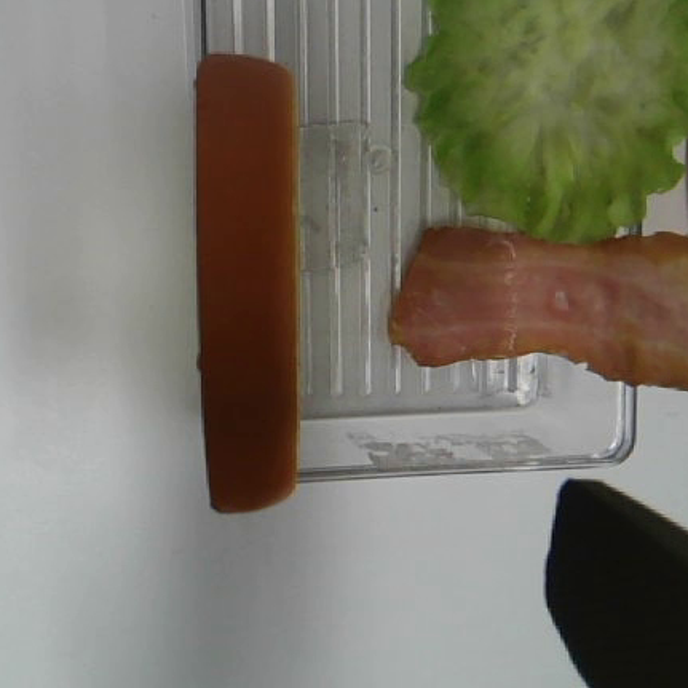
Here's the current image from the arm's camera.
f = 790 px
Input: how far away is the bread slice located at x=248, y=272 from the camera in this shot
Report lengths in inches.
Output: Somewhere near 5.8 in.
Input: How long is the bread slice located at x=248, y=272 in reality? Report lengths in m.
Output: My estimate is 0.090 m.
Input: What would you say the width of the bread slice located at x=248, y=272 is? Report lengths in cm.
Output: Somewhere near 1.9 cm.
